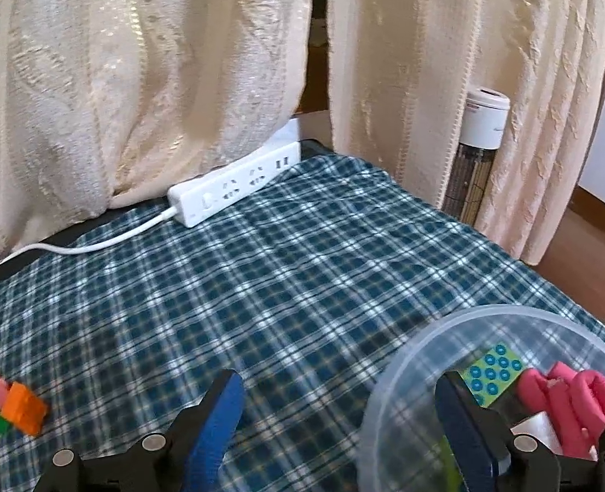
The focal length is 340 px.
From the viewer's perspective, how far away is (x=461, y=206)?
613 mm

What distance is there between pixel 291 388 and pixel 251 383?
0.091ft

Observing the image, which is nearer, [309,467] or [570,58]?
[309,467]

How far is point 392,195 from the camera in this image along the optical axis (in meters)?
0.408

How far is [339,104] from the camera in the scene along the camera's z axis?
0.497 m

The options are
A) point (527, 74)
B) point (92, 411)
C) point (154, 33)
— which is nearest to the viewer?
point (92, 411)

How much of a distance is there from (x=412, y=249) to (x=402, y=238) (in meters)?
0.019

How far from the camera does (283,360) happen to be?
229 mm

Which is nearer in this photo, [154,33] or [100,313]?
[100,313]

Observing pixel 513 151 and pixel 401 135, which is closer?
pixel 401 135

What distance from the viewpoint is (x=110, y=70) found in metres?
0.286

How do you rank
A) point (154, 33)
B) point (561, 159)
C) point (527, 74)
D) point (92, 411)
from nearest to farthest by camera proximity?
point (92, 411) → point (154, 33) → point (527, 74) → point (561, 159)

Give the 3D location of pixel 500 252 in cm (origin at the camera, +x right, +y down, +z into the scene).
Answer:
(20.8, 0.2, 31.2)

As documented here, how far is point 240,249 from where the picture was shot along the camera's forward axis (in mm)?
332

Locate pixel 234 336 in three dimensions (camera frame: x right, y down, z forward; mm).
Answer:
(-53, 68, 249)

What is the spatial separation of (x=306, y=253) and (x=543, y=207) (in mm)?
1276

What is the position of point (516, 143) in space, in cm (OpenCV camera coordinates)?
(51.3, -27.1, 68.4)

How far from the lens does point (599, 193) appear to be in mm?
1677

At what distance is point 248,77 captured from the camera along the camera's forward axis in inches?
12.11

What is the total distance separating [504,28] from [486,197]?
17.90 inches

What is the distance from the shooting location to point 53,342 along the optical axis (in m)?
0.245

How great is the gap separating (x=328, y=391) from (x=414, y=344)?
0.213 ft

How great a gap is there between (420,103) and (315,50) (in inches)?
7.05
